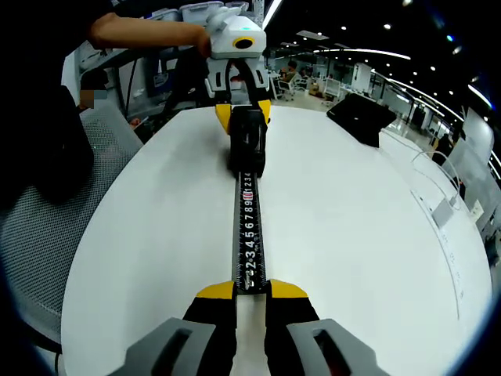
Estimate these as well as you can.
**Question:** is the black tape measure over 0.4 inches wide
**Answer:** Yes

